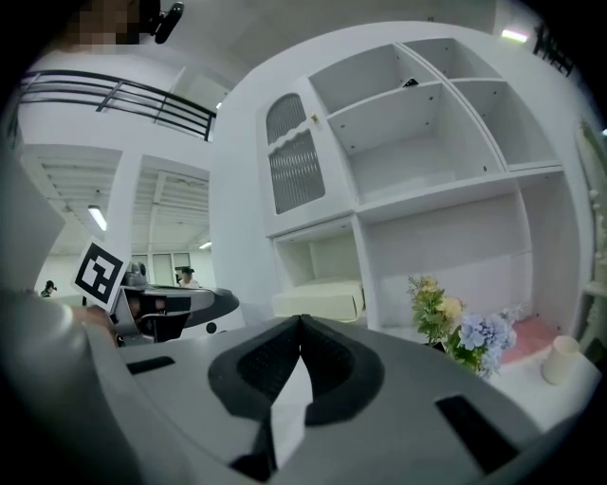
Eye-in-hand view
[request] The spot at (x=328, y=283) is it farther from camera than the spot at (x=190, y=210)? Yes or no?
[reply] no
[request] How far is the spot at (x=390, y=260) from me, looking through this camera? (Unit: cm)
[reply] 49.2 cm
[request] nearer the camera? the spot at (x=291, y=170) or the spot at (x=244, y=144)
[reply] the spot at (x=291, y=170)
[request] How far does the spot at (x=436, y=241) lie from the point of view of this shot? (Unit: cm)
[reply] 40.1 cm
[request] how far away is the spot at (x=407, y=263) from the camera in this shot
(Unit: cm)
[reply] 45.8 cm
